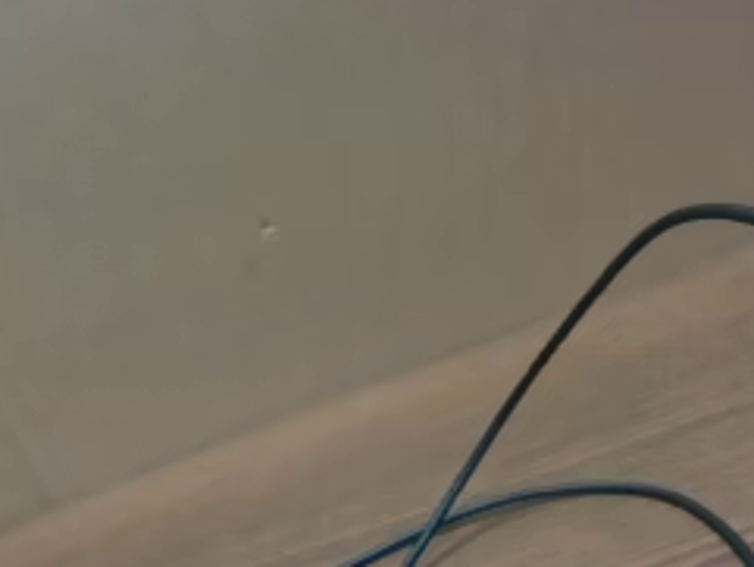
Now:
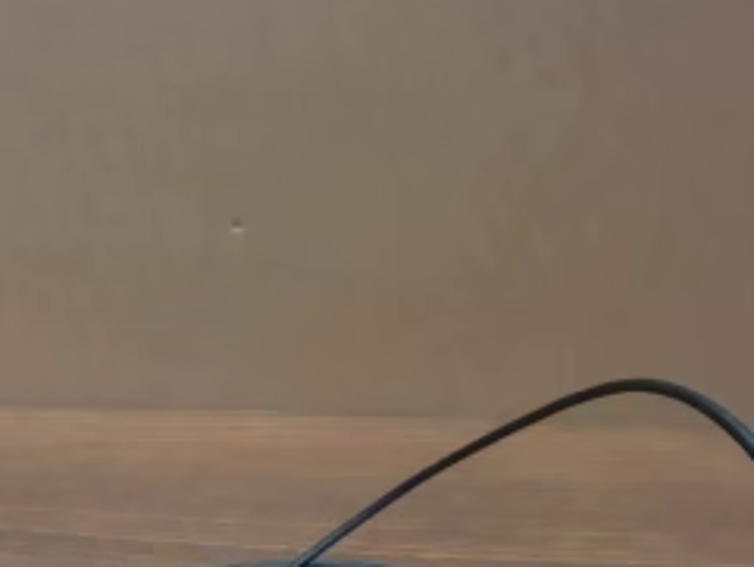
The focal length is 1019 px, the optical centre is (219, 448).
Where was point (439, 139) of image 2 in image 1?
[420, 60]
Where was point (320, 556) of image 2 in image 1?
[454, 505]
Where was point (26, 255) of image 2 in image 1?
[88, 336]
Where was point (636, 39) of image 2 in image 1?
out of view
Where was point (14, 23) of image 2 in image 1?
out of view
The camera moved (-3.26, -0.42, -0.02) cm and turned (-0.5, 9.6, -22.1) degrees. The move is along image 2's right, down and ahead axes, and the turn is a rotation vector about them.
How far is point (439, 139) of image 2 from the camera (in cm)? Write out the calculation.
In image 1: (420, 60)
Lens distortion: small
With the camera's turn undone = (420, 60) rotated by (0.5, -9.6, 22.1) degrees = (380, 131)
Disparity in x = 380 - 439 = -59 px
Pixels from centre = 380 - 219 = 161 px
Depth = (focal length · move right - pixels from centre · move ahead) / disparity = (1019 · (-3.26) - 161 · (-0.02)) / (-59) = (-3321.94 - (-3.22)) / (-59) = -3318.72 / (-59) = 56.2 cm
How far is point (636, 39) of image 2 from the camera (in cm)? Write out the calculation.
In image 1: out of view, so can't triangulate
Depth ≈ 54.8 cm
